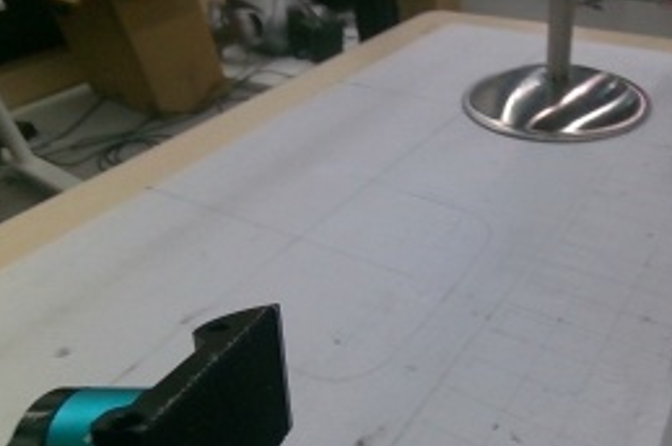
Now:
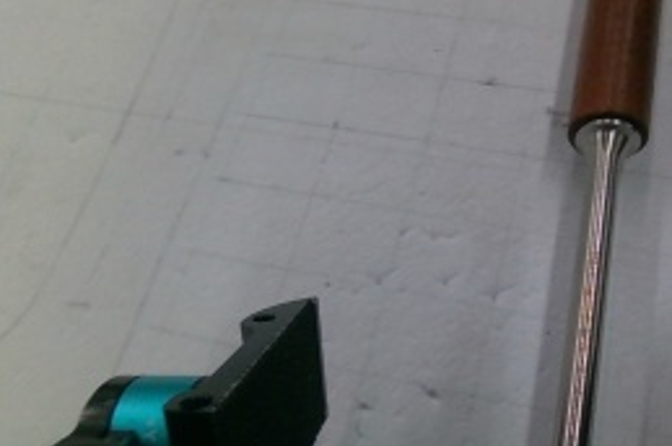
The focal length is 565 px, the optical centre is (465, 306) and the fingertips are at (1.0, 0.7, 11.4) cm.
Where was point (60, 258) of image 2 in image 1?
[405, 345]
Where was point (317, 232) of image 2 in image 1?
[543, 365]
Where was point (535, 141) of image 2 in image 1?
[668, 351]
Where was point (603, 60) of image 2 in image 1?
out of view
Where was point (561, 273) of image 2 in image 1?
out of view
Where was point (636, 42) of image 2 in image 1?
out of view
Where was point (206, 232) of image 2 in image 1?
[483, 351]
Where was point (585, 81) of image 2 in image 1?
out of view
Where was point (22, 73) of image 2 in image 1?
[400, 262]
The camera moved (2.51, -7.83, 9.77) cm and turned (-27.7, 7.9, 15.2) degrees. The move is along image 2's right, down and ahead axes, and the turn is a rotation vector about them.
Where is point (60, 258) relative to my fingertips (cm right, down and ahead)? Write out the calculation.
Same point in image 1: (405, 345)
Lens distortion: small
With the camera's turn undone = (405, 345) rotated by (27.7, -7.9, -15.2) degrees = (290, 86)
Shift in x = 290 - 60 = 230 px
Pixels from centre = 290 - 465 = -175 px
Depth = (focal length * move right - pixels from centre * move ahead) / shift = (565 * 2.51 - (-175) * 9.77) / 230 = (1418.15 - (-1709.75)) / 230 = 3127.9 / 230 = 13.6 cm
Right of the camera = (x - centre x) * depth / focal length = (60 - 465) * 13.6 / 565 = -9.7 cm
Down from the camera = (y - centre y) * depth / focal length = (258 - 306) * 13.6 / 565 = -1.2 cm
Offset = (right, down, depth) - fingertips = (-9.7, -1.2, 13.6) - (1.0, 0.7, 11.4) = (-10.7, -1.9, 2.2) cm
Between the fingers? no
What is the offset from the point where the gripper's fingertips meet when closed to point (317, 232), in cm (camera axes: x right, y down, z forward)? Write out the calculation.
Same point in image 1: (543, 365)
Lens distortion: small
With the camera's turn undone = (543, 365) rotated by (27.7, -7.9, -15.2) degrees = (442, 70)
Shift in y = 70 - 232 = -162 px
Pixels from centre = 70 - 306 = -236 px
Depth = (focal length * move down - pixels from centre * move ahead) / shift = (565 * (-7.83) - (-236) * 9.77) / (-162) = (-4423.95 - (-2305.72)) / (-162) = -2118.23 / (-162) = 13.1 cm
Right of the camera = (x - centre x) * depth / focal length = (317 - 465) * 13.1 / 565 = -3.4 cm
Down from the camera = (y - centre y) * depth / focal length = (232 - 306) * 13.1 / 565 = -1.7 cm
Offset = (right, down, depth) - fingertips = (-3.4, -1.7, 13.1) - (1.0, 0.7, 11.4) = (-4.4, -2.4, 1.7) cm
Between the fingers? no
